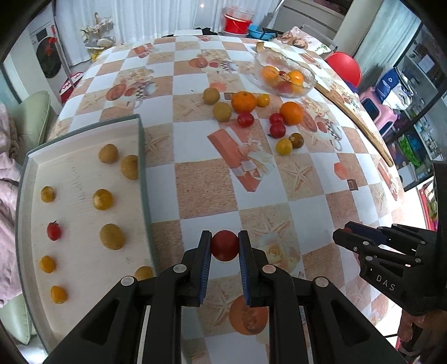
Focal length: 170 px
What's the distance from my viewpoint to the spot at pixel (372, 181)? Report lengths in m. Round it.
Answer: approx. 0.24 m
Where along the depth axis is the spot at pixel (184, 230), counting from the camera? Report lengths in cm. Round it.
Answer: approx. 17 cm
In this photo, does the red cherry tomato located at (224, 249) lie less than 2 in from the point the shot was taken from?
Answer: no
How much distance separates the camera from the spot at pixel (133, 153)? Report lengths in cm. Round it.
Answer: approx. 19 cm
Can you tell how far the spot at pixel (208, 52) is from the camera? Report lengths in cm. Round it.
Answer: approx. 31 cm
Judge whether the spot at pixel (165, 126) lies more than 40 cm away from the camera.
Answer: no
